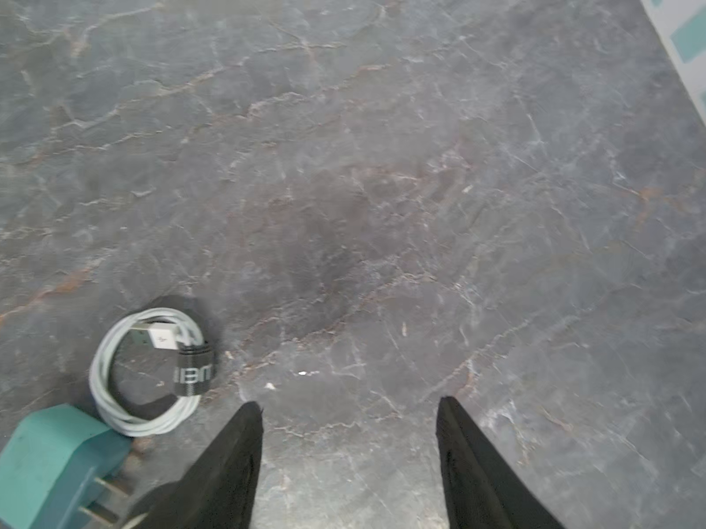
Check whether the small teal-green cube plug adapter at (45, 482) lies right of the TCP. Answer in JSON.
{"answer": false}
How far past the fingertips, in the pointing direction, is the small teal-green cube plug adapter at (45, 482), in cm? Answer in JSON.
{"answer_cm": 1.5}
